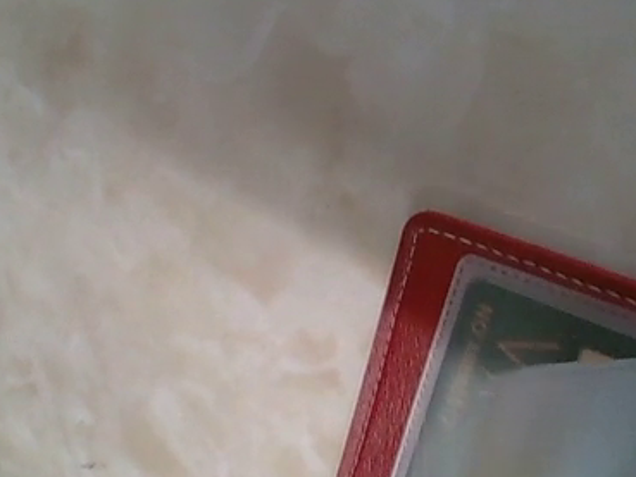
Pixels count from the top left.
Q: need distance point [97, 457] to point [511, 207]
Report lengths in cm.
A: around 15.0 cm
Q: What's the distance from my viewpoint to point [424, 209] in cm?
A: around 13.3 cm
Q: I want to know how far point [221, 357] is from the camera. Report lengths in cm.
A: around 16.8 cm
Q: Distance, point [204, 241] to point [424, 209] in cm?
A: around 5.9 cm
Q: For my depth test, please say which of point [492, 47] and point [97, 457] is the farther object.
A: point [97, 457]
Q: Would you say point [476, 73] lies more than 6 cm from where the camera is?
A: yes
